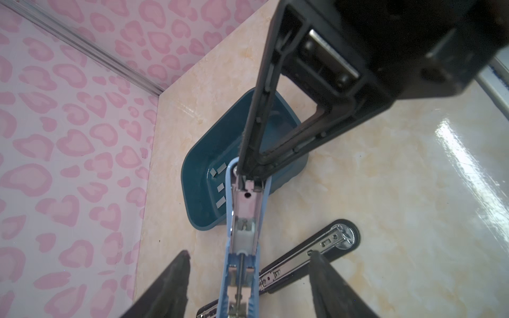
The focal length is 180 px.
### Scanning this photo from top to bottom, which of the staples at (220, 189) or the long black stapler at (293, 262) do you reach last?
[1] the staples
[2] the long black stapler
2

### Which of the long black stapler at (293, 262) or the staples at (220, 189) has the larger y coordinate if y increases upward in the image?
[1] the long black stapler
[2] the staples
2

